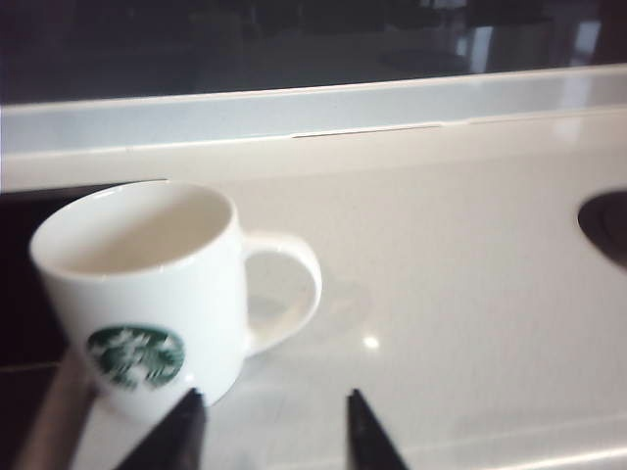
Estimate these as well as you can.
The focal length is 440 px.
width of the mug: 3.7 inches
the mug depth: 6.6 inches
